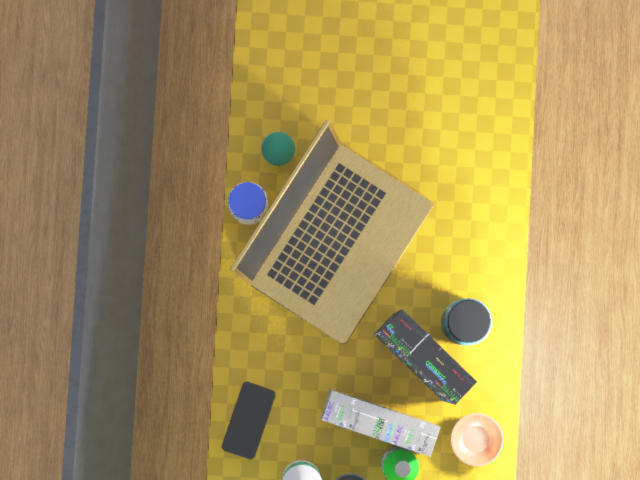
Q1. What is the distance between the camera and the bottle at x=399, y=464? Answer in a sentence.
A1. The scene depth at the bottle at x=399, y=464 is 10.6 ft.

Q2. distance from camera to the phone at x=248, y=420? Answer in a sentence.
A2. Along the camera's viewing axis, the phone at x=248, y=420 is 11.0 ft out.

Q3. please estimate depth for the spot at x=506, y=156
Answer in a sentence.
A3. The depth of the spot at x=506, y=156 is 11.2 ft.

